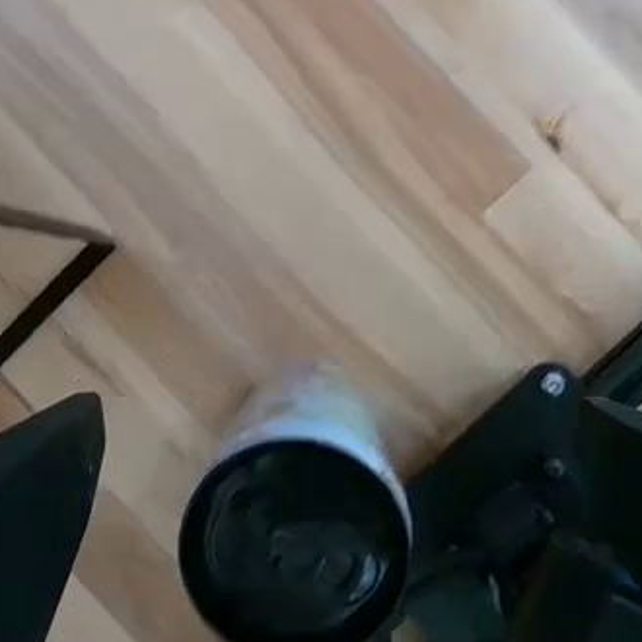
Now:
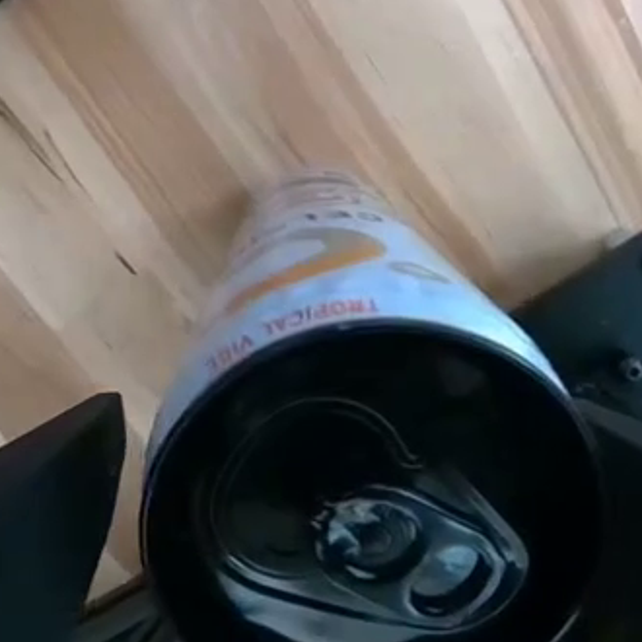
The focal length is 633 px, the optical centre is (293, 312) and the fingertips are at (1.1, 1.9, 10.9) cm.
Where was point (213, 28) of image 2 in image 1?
[214, 280]
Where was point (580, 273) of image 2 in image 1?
[500, 401]
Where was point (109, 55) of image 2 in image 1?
[148, 310]
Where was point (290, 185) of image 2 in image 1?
[281, 376]
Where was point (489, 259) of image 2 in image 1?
[435, 402]
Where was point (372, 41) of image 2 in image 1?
[324, 273]
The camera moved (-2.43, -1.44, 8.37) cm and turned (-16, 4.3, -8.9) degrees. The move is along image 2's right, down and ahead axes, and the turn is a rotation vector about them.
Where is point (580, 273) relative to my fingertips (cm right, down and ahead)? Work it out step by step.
Match in image 1: (500, 401)
Lens distortion: small
Without the rotation = (500, 401) rotated by (16, -4.3, 8.9) degrees = (445, 250)
Disparity in x = 445 - 580 = -135 px
Pixels from centre = 445 - 293 = 152 px
Depth = (focal length * move right - pixels from centre * move ahead) / disparity = (633 * (-2.43) - 152 * 8.37) / (-135) = (-1538.19 - 1272.24) / (-135) = -2810.43 / (-135) = 20.8 cm
Right of the camera = (x - centre x) * depth / focal length = (580 - 293) * 20.8 / 633 = 9.4 cm
Down from the camera = (y - centre y) * depth / focal length = (273 - 312) * 20.8 / 633 = -1.3 cm
Offset = (right, down, depth) - fingertips = (9.4, -1.3, 20.8) - (1.1, 1.9, 10.9) = (8.3, -3.2, 9.9) cm
Between the fingers? no
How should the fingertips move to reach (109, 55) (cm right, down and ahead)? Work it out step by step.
Match in image 1: (148, 310)
Lens distortion: small
Without the rotation = (148, 310) rotated by (16, -4.3, 8.9) degrees = (105, 99)
Disparity in y = 99 - 55 = 44 px
Pixels from centre = 99 - 312 = -213 px
Depth = (focal length * move down - pixels from centre * move ahead) / disparity = (633 * (-1.44) - (-213) * 8.37) / 44 = (-911.52 - (-1782.81)) / 44 = 871.29 / 44 = 19.8 cm
Right of the camera = (x - centre x) * depth / focal length = (109 - 293) * 19.8 / 633 = -5.8 cm
Down from the camera = (y - centre y) * depth / focal length = (55 - 312) * 19.8 / 633 = -8.0 cm
Offset = (right, down, depth) - fingertips = (-5.8, -8.0, 19.8) - (1.1, 1.9, 10.9) = (-6.9, -9.9, 8.9) cm
Between the fingers? no
